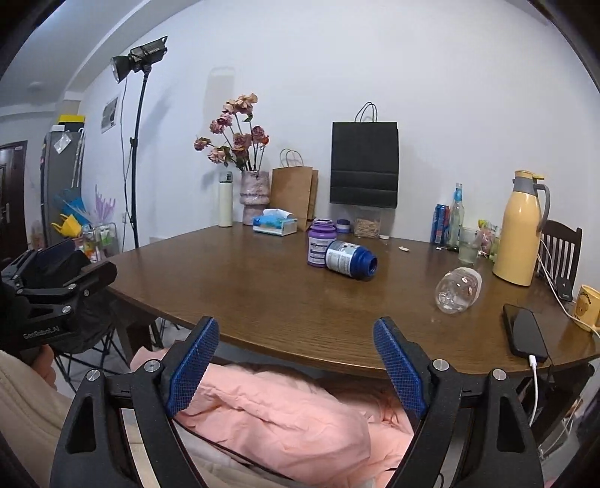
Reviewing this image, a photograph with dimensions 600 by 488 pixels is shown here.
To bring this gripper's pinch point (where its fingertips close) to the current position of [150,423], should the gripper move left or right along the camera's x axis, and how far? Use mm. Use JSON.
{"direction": "left", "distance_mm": 41}

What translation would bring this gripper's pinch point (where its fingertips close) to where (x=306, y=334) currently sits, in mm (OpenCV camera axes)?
(11, 61, 139)

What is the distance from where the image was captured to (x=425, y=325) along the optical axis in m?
0.281

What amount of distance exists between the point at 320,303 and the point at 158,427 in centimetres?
31.5

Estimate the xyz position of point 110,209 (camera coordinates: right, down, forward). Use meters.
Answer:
(-1.614, -0.381, 1.486)

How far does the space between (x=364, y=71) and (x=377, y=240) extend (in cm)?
75.3

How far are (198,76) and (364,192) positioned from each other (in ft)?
3.903

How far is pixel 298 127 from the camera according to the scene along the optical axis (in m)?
0.910

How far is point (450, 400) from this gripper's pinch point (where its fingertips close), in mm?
93

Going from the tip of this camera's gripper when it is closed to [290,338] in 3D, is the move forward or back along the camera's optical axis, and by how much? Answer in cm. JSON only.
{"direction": "forward", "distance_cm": 12.9}

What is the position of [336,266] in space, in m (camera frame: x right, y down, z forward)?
(0.078, 0.025, 0.448)

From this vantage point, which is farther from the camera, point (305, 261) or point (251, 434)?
point (305, 261)

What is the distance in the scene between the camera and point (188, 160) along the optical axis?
113.5 cm

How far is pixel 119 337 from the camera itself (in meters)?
0.506

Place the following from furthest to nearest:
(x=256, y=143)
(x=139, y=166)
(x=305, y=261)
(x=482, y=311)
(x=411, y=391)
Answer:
(x=139, y=166), (x=256, y=143), (x=305, y=261), (x=482, y=311), (x=411, y=391)

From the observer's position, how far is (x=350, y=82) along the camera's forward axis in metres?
0.781

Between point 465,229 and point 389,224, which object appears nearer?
point 465,229

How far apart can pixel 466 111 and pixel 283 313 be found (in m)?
1.074

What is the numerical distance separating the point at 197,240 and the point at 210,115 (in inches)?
30.99

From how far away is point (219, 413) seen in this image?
0.827 feet

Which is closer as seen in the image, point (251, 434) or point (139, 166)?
point (251, 434)

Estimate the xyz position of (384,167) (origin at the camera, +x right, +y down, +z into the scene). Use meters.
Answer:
(0.309, -0.305, 0.734)

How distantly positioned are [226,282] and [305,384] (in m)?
0.224

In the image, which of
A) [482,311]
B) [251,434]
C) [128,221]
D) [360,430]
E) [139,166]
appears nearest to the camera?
[360,430]

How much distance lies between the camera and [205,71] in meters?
0.957

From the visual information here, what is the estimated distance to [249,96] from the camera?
664 mm

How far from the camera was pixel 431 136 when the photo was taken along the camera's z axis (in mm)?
745
